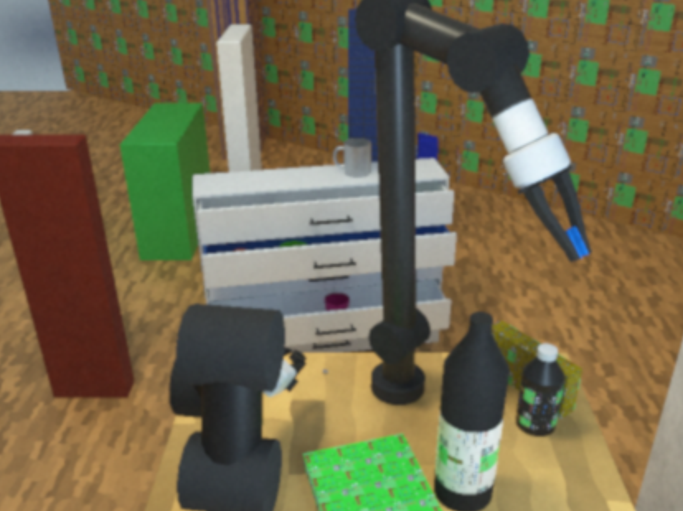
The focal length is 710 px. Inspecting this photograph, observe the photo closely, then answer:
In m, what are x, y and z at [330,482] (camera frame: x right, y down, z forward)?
(-0.016, 0.336, 1.047)

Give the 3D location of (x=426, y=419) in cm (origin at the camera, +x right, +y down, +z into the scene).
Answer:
(14.4, 27.9, 119.9)

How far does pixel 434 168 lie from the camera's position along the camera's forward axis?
2383 millimetres

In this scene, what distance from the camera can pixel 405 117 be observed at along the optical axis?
102.4cm

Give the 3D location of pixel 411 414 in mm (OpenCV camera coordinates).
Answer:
(120, 273, 1211)

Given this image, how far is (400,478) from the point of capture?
105.1 cm

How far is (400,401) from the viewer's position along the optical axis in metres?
1.222

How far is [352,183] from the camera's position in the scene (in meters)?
2.276

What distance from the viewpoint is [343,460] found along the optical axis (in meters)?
1.085

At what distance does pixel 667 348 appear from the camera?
8.298ft

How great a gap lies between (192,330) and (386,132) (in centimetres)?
43.3

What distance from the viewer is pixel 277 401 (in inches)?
49.04

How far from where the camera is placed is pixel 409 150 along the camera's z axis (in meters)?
1.050
